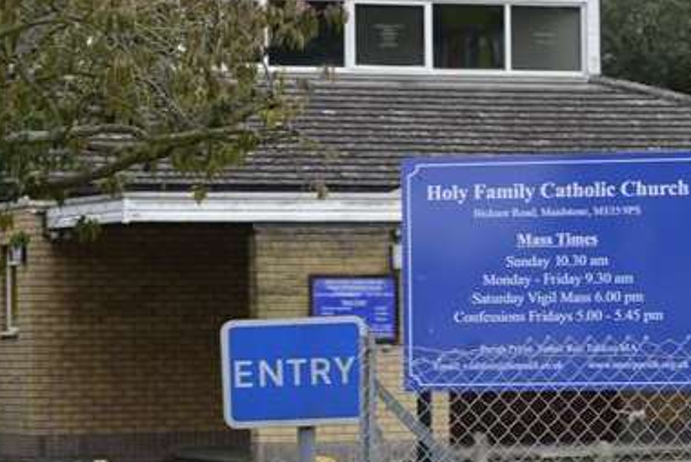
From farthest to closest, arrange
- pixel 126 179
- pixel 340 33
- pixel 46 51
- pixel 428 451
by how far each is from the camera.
1. pixel 340 33
2. pixel 126 179
3. pixel 46 51
4. pixel 428 451

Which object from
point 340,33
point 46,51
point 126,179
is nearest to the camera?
point 46,51

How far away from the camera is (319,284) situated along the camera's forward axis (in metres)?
28.6

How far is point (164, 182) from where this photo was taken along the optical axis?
2793cm

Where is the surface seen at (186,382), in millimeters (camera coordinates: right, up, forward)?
(-2154, -2059, 31706)

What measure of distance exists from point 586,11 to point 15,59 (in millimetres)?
15339

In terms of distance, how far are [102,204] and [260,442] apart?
11.3 feet

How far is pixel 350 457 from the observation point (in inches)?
1145

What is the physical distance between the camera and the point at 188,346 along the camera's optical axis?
3173cm

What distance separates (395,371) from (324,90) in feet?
16.1

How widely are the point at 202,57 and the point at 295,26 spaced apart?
1267mm

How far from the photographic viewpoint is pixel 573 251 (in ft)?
34.3

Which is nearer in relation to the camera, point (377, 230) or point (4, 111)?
point (4, 111)

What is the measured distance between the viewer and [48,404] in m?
30.6

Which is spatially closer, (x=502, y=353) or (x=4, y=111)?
(x=502, y=353)

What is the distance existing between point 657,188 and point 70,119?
11433 mm

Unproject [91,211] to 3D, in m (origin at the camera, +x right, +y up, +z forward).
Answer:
(-3.09, 0.24, 28.49)

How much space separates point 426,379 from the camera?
1031 cm

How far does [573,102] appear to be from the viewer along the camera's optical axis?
3285 cm

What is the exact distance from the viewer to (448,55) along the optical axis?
110ft

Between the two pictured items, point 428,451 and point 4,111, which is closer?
point 428,451

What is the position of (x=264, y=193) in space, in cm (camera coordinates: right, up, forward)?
(-98, 45, 2831)

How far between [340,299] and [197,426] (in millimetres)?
3954
